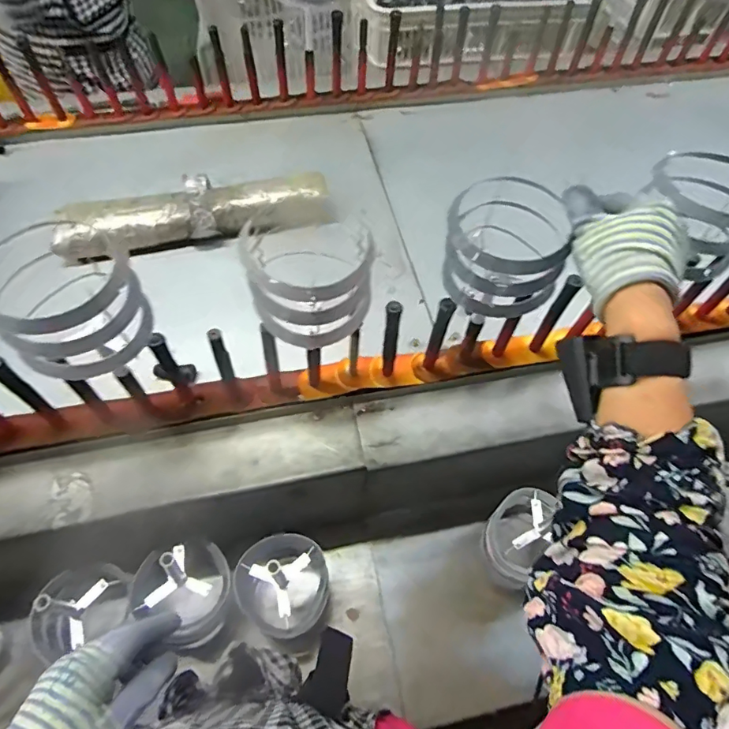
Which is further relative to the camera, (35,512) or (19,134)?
(19,134)

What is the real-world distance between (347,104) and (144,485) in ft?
2.607

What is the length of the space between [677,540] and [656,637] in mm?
56

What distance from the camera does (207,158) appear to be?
2.834 feet

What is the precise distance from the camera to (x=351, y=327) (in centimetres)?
44.5

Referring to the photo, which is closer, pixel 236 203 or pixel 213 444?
pixel 213 444

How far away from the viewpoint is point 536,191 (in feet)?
1.516

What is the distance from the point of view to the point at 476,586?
25.88 inches

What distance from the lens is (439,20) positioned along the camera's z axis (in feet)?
3.020

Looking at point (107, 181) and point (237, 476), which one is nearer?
point (237, 476)

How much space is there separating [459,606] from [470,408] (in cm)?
27.3

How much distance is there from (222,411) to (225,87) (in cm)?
65.7

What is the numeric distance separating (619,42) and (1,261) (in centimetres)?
125.4

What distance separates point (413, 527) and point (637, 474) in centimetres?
52.1

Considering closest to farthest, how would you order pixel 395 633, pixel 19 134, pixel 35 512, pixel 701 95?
pixel 35 512, pixel 395 633, pixel 19 134, pixel 701 95

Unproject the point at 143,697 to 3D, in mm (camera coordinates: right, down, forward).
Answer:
(-169, 255, 371)

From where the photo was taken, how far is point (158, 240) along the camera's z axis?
2.413 feet

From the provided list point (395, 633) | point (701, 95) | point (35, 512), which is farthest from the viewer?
point (701, 95)

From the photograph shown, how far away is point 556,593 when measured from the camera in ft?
0.999

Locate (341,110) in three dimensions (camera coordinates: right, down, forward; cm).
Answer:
(-4.6, -49.9, 94.8)

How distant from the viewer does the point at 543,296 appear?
471 millimetres

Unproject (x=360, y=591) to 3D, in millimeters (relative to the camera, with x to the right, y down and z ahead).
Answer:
(-5, 316, 674)

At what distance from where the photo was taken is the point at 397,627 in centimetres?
67.4
